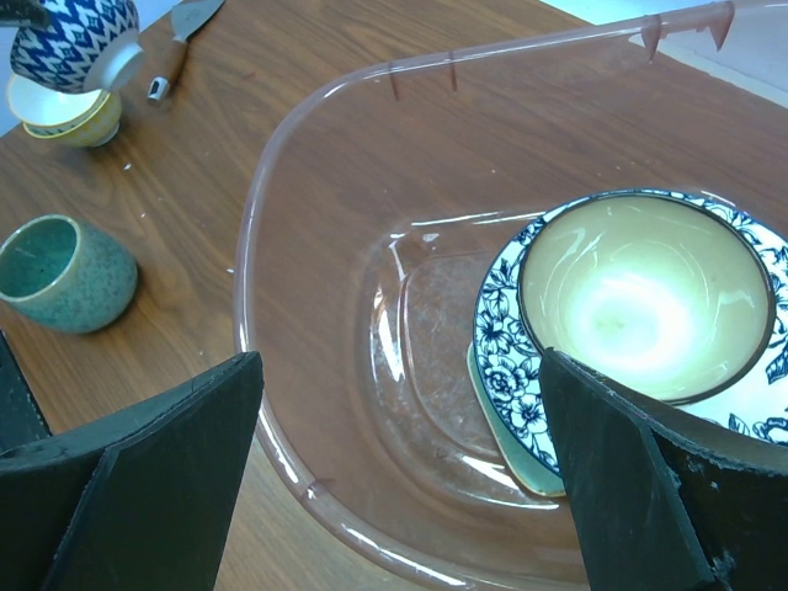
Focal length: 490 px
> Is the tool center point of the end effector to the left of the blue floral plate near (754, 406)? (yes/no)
Yes.
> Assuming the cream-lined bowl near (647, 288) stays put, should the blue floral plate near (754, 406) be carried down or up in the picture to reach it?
Up.
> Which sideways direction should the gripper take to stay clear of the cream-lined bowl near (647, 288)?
Left.
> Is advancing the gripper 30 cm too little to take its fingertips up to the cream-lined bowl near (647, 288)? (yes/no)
No.
